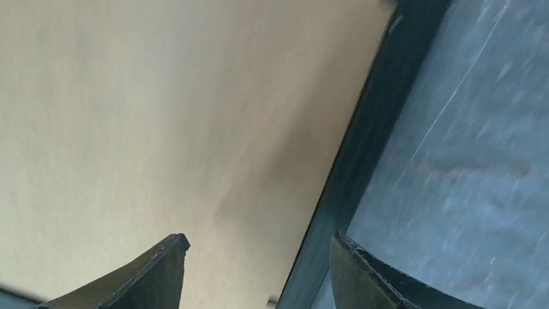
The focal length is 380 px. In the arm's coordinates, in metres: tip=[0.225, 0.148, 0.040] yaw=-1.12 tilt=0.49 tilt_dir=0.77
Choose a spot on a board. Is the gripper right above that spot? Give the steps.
Board: pixel (110, 102)
Where the gripper would land: (268, 205)
Offset right in the image ≈ -0.066 m
Offset up in the image ≈ 0.049 m
Image right, in the arm's axes = (cos(yaw), sin(yaw)) = (cos(-1.12), sin(-1.12)) = (0.436, -0.900)
Image up, in the arm's axes = (-sin(yaw), cos(yaw)) = (0.900, 0.436)
Move = offset right * image right + offset up * image up = -0.066 * (0.436, -0.900) + 0.049 * (0.900, 0.436) = (0.015, 0.081) m
Target = tip + move = (0.225, 0.148) + (0.015, 0.081) = (0.240, 0.229) m
Length of the move = sqrt(0.015^2 + 0.081^2) = 0.082 m
Lined up (within 0.02 m)? 0.082 >= 0.02, so no
